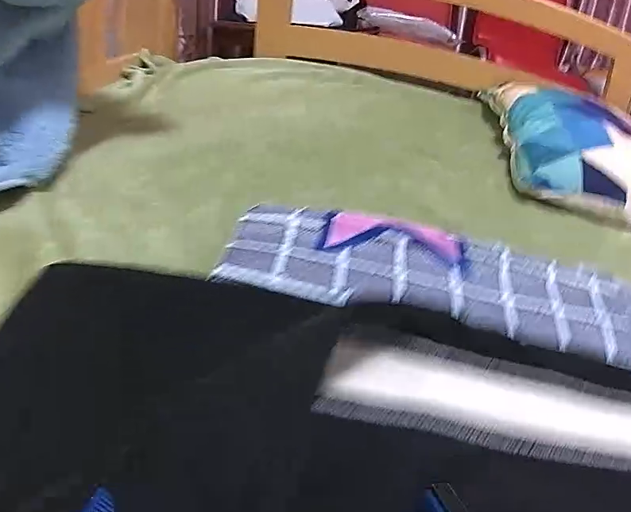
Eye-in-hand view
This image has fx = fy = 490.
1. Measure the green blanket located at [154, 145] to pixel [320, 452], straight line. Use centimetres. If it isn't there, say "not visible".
43.0 centimetres
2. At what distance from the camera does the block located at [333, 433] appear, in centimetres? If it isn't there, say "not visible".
not visible
